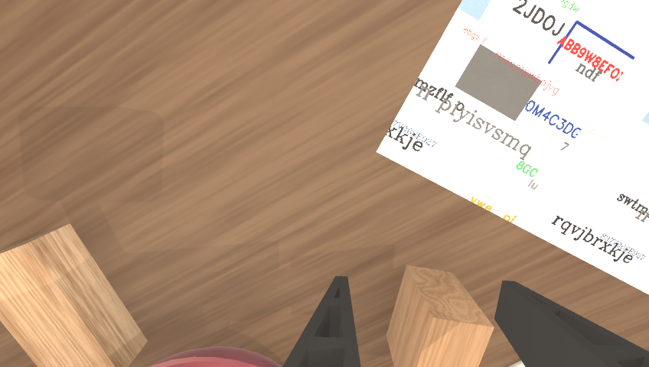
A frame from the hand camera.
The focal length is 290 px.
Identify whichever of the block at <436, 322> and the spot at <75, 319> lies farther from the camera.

The spot at <75, 319> sits farther back.

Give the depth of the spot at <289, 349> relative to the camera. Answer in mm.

It's roughly 180 millimeters from the lens.

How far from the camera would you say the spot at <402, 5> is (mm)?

About 129 millimeters from the camera.

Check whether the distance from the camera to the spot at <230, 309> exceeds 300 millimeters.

no

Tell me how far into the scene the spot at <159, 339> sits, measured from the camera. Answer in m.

I'd say 0.179 meters.

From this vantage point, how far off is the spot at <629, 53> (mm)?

Roughly 133 millimeters from the viewpoint.

